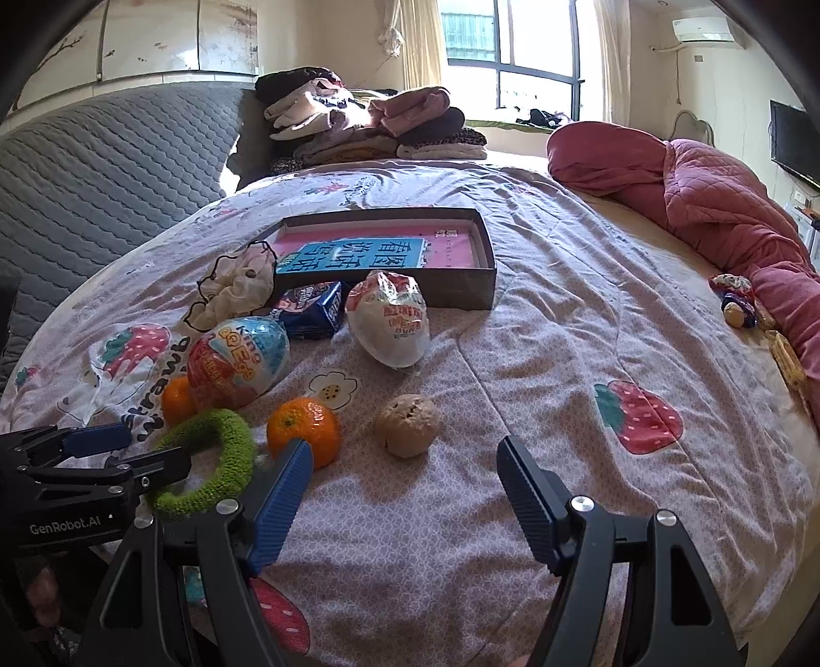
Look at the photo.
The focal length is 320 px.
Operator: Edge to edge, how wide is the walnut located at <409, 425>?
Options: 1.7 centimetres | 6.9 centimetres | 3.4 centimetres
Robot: 3.4 centimetres
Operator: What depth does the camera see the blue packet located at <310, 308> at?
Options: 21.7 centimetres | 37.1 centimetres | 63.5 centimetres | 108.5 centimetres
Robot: 21.7 centimetres
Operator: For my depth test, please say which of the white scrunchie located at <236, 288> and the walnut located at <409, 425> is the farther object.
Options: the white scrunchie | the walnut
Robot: the white scrunchie
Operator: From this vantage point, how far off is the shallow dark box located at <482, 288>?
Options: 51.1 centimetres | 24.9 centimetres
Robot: 24.9 centimetres
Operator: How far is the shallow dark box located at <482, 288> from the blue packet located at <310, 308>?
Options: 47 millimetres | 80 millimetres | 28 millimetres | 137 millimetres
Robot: 137 millimetres
